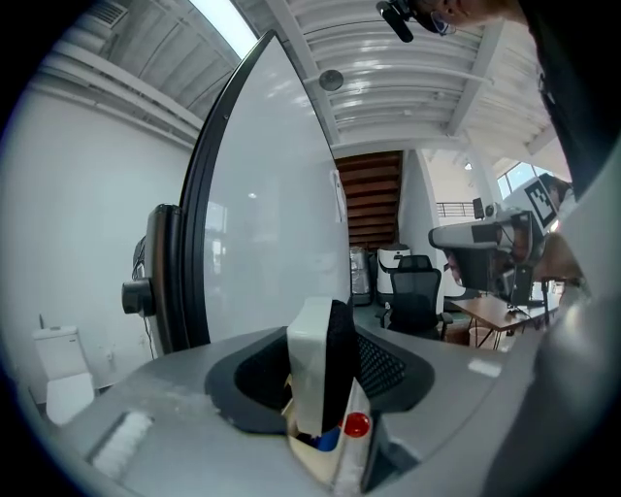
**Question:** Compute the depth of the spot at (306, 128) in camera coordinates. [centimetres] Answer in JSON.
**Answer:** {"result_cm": 35.7}

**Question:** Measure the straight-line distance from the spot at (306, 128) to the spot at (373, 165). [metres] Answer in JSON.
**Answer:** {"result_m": 2.228}

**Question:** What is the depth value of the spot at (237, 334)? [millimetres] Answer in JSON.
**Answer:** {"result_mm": 119}

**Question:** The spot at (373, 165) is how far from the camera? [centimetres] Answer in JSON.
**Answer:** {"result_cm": 208.6}

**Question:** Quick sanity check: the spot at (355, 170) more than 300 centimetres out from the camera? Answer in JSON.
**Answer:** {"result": false}

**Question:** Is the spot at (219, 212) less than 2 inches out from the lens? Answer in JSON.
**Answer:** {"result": false}

